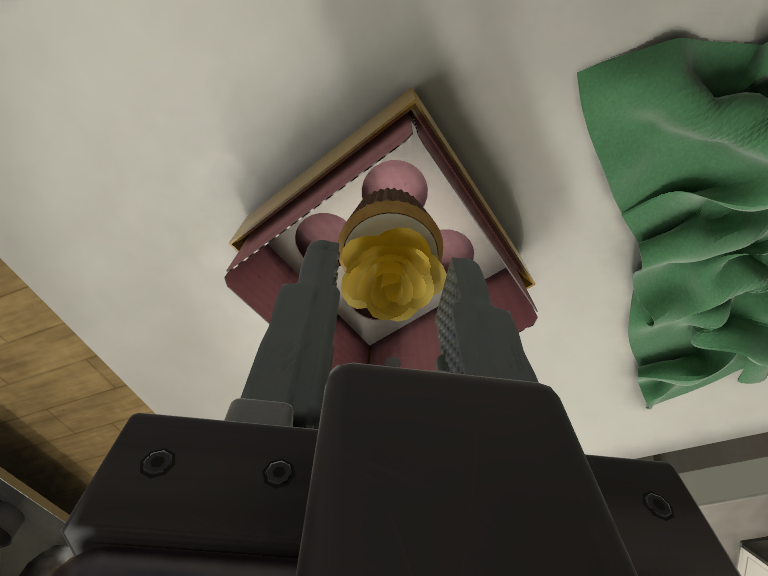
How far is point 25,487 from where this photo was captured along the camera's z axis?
152.5 centimetres

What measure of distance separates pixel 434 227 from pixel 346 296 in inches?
1.70

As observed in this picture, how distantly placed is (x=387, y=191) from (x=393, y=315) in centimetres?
5.5

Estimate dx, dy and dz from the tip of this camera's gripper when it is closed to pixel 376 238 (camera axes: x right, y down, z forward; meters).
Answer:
(-0.005, -0.015, -0.005)

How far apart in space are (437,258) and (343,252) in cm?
3.8

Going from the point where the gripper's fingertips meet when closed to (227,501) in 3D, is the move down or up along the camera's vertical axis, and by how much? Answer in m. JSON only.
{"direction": "down", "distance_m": 0.032}

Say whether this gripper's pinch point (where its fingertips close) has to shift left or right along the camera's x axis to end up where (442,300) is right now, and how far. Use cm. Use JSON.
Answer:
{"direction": "right", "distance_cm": 1.9}

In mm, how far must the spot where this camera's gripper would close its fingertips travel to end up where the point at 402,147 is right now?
120

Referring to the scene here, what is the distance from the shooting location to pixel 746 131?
0.22 metres

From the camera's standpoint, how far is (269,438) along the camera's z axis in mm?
69

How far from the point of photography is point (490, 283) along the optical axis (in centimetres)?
29.5

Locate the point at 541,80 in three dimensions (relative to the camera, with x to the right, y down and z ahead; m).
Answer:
(0.091, -0.119, 0.246)

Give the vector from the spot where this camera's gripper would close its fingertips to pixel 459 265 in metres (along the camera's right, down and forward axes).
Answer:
(0.024, -0.005, -0.011)

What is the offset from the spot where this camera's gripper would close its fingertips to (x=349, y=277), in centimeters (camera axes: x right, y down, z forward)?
(-1.5, -0.1, -0.5)

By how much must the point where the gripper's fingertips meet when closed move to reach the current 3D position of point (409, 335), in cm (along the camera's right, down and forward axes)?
(1.6, 3.7, 15.4)

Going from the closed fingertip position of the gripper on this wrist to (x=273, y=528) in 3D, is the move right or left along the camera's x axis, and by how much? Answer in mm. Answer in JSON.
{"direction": "left", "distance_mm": 17}

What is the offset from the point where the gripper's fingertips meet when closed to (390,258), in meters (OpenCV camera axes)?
(0.000, -0.008, -0.010)

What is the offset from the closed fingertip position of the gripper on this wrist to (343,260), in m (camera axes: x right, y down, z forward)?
(-0.017, -0.008, -0.003)

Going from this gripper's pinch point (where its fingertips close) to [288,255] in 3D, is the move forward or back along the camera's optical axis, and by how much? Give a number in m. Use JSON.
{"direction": "forward", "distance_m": 0.130}

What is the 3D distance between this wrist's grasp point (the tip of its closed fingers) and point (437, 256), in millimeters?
23
